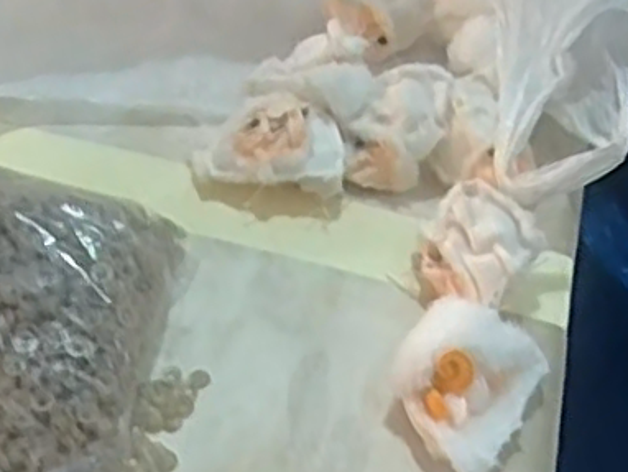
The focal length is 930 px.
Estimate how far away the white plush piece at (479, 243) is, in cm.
41.4
